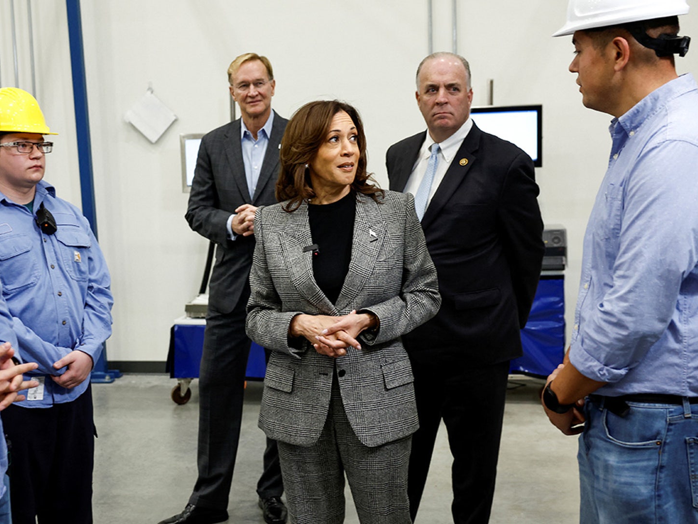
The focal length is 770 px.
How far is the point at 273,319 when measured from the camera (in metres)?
2.15

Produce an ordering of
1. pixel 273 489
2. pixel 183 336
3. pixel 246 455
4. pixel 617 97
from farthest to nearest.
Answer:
pixel 183 336, pixel 246 455, pixel 273 489, pixel 617 97

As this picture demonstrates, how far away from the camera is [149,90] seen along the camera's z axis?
17.1 ft

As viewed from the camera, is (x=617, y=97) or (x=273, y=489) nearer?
(x=617, y=97)

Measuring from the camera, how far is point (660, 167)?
4.91 feet

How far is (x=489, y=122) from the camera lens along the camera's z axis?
4720mm

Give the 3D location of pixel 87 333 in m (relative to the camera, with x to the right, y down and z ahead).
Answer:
(-0.85, 0.23, 2.46)

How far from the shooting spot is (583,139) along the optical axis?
500 cm

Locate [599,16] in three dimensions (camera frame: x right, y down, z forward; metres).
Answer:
(0.51, -0.49, 1.57)

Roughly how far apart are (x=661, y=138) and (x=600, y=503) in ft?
2.54

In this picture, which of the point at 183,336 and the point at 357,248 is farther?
the point at 183,336

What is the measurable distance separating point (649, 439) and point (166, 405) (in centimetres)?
379

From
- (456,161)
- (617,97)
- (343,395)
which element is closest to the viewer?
(617,97)

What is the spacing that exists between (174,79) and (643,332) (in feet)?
14.3

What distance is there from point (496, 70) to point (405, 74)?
1.91 ft

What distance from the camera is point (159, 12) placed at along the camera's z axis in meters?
5.16

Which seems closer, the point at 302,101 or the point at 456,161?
the point at 456,161

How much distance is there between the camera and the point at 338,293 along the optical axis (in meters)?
2.16

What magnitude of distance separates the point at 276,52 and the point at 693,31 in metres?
2.62

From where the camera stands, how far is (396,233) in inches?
86.9

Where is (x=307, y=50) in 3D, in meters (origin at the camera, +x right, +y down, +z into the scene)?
(-0.28, -1.41, 5.11)

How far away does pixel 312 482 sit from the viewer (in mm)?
2173

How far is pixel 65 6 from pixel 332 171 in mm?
3865
